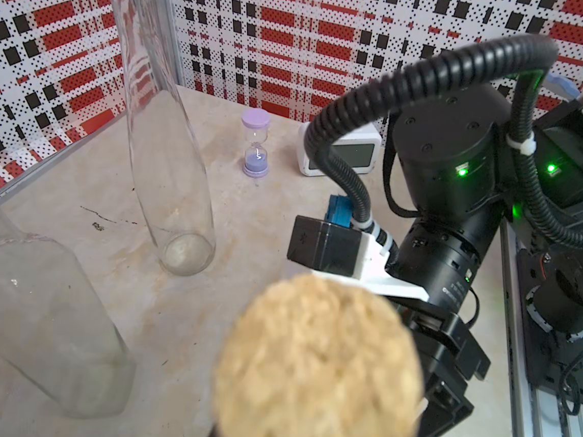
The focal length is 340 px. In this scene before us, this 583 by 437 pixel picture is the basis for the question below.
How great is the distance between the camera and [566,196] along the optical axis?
185 mm

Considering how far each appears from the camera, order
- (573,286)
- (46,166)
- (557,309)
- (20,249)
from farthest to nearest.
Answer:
1. (46,166)
2. (557,309)
3. (573,286)
4. (20,249)

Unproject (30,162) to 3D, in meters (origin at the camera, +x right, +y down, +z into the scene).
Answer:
(-0.435, -0.088, 0.590)

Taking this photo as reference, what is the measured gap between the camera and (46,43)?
0.55 meters

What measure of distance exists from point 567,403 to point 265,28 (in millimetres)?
702

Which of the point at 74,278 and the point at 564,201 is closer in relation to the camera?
the point at 564,201

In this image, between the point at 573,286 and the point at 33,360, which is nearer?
the point at 33,360

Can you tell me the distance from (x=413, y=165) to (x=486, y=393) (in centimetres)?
31.5

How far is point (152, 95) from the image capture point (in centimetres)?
30.1

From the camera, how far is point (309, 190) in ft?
1.87

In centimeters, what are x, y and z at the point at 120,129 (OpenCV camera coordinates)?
(-31.2, -15.4, 63.9)

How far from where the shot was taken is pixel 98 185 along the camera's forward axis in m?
0.54

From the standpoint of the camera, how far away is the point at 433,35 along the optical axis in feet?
1.83

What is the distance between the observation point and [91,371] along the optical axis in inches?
11.36

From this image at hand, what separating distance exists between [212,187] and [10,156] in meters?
0.32

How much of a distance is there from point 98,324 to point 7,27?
467 millimetres

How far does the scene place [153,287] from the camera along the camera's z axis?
435mm

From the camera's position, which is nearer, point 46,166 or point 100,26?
point 46,166

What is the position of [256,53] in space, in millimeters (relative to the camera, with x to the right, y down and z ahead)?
(-71, -317, 704)

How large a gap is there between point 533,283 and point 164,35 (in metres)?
0.80

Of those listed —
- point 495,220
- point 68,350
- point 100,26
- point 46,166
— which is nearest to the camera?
point 495,220

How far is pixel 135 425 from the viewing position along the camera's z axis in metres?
0.34

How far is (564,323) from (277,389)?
46.9 centimetres
